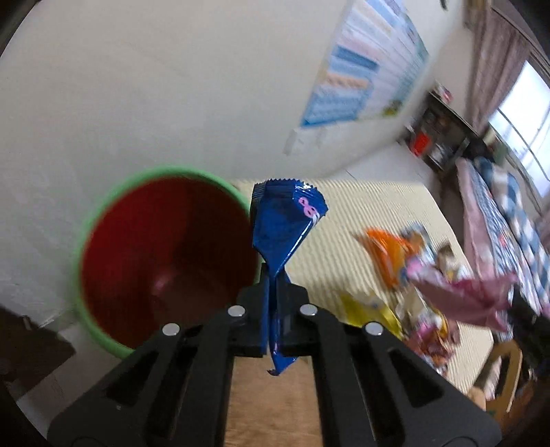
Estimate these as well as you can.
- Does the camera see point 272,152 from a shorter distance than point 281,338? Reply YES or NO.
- NO.
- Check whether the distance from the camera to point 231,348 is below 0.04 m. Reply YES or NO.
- NO.
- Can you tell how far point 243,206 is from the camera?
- Approx. 0.250 m.
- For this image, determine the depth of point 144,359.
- Approx. 0.049 m.
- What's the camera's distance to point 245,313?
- Approx. 0.076 m.
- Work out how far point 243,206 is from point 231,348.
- Approx. 0.198 m.
